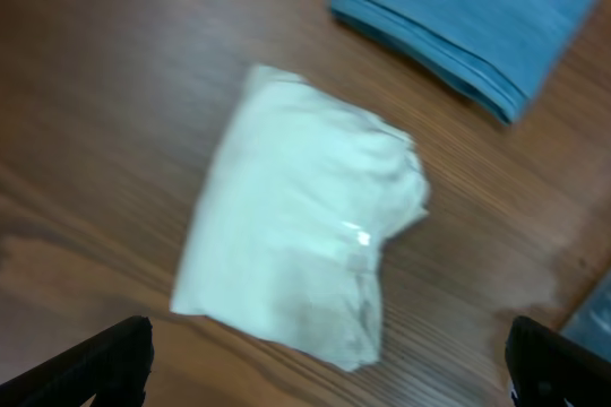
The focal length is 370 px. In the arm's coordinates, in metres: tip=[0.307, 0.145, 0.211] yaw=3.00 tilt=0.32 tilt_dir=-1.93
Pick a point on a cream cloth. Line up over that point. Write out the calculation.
Cream cloth: at (303, 254)
Spot straight below the gripper: (314, 218)
Error right in the image ≈ -0.008 m
Error up in the image ≈ -0.025 m
Image right, in the arm's axes = (cos(yaw), sin(yaw)) = (cos(3.00), sin(3.00)) = (-0.990, 0.141)
Image up, in the arm's axes = (-sin(yaw), cos(yaw)) = (-0.141, -0.990)
Move = error right × image right + error up × image up = -0.008 × (-0.990, 0.141) + (-0.025) × (-0.141, -0.990) = (0.011, 0.024) m
Target = tip + move = (0.307, 0.145) + (0.011, 0.024) = (0.318, 0.169) m
Length of the move = √(0.011² + 0.024²) = 0.026 m
Already lined up (within 0.02 m)? 0.026 ≥ 0.02, so no
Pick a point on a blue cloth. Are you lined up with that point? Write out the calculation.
Blue cloth: at (467, 40)
Spot straight below the gripper: (314, 218)
Error right in the image ≈ 0.110 m
Error up in the image ≈ 0.127 m
Image right, in the arm's axes = (cos(yaw), sin(yaw)) = (cos(3.00), sin(3.00)) = (-0.990, 0.141)
Image up, in the arm's axes = (-sin(yaw), cos(yaw)) = (-0.141, -0.990)
Move = error right × image right + error up × image up = 0.110 × (-0.990, 0.141) + 0.127 × (-0.141, -0.990) = (-0.127, -0.110) m
Target = tip + move = (0.307, 0.145) + (-0.127, -0.110) = (0.180, 0.035) m
Length of the move = √((-0.127)² + (-0.110)²) = 0.168 m
Lined up (within 0.02 m)? 0.168 ≥ 0.02, so no
